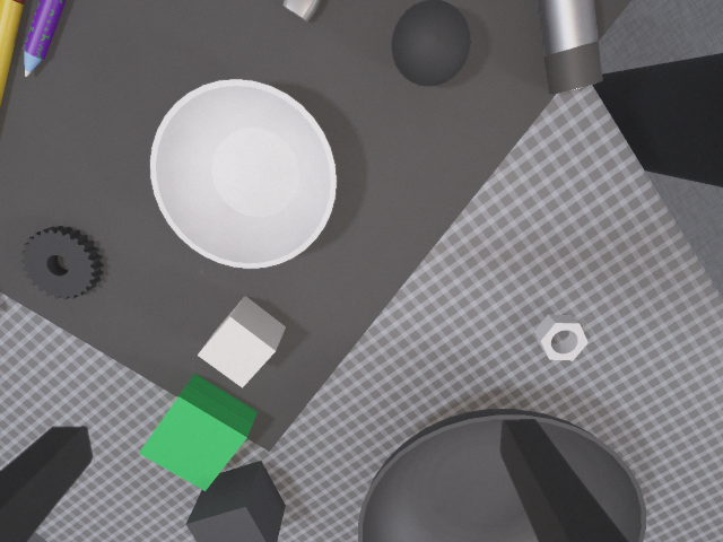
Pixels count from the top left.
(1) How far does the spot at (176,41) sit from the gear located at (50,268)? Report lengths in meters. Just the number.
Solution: 0.16
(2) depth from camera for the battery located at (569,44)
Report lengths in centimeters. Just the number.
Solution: 23
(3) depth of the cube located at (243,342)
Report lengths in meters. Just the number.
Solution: 0.28
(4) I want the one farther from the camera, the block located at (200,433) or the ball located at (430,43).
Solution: block
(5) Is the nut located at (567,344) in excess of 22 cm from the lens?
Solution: Yep
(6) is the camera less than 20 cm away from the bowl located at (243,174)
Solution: Nope
